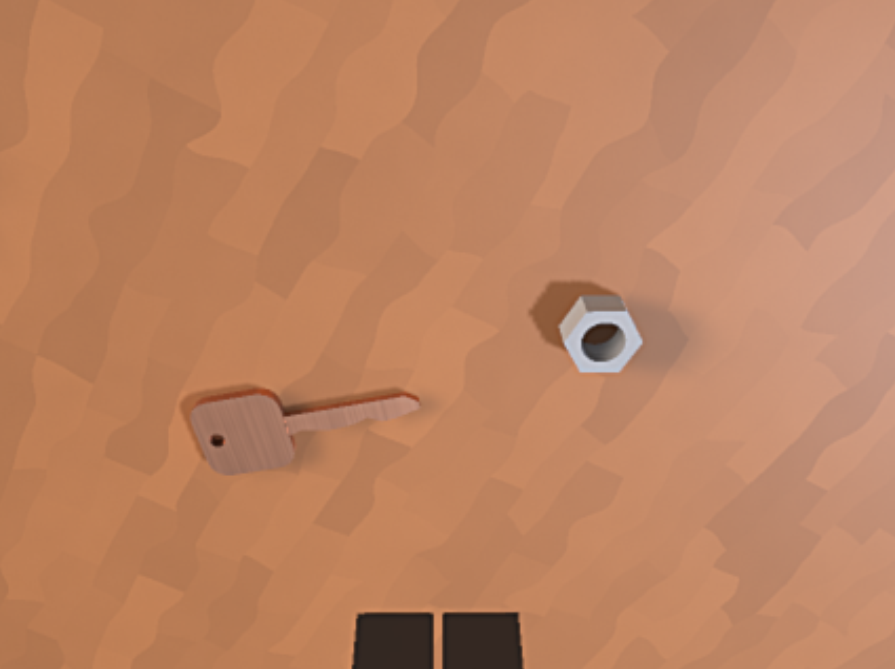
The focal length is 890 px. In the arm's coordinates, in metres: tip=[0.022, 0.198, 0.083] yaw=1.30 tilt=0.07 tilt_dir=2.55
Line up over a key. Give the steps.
Key: at (272, 428)
Going straight down, the gripper lands at: (427, 267)
Gap right in the picture ≈ -0.039 m
Gap up in the picture ≈ -0.042 m
Picture right, in the arm's axes = (cos(yaw), sin(yaw)) = (cos(1.30), sin(1.30)) = (0.267, 0.964)
Picture up, in the arm's axes = (-sin(yaw), cos(yaw)) = (-0.964, 0.267)
Move = gap right × picture right + gap up × picture up = -0.039 × (0.267, 0.964) + (-0.042) × (-0.964, 0.267) = (0.030, -0.049) m
New position = tip + move = (0.022, 0.198) + (0.030, -0.049) = (0.052, 0.149) m
Length of the move = √(0.030² + (-0.049)²) = 0.057 m
Lined up before moving (within 0.02 m)? 0.057 ≥ 0.02, so no
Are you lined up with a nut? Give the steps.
Nut: at (607, 350)
Going straight down, the gripper lands at: (427, 267)
Gap right in the picture ≈ 0.043 m
Gap up in the picture ≈ -0.020 m
Picture right, in the arm's axes = (cos(yaw), sin(yaw)) = (cos(1.30), sin(1.30)) = (0.267, 0.964)
Picture up, in the arm's axes = (-sin(yaw), cos(yaw)) = (-0.964, 0.267)
Move = gap right × picture right + gap up × picture up = 0.043 × (0.267, 0.964) + (-0.020) × (-0.964, 0.267) = (0.031, 0.036) m
New position = tip + move = (0.022, 0.198) + (0.031, 0.036) = (0.053, 0.234) m
Length of the move = √(0.031² + 0.036²) = 0.048 m
Lined up (within 0.02 m)? 0.048 ≥ 0.02, so no
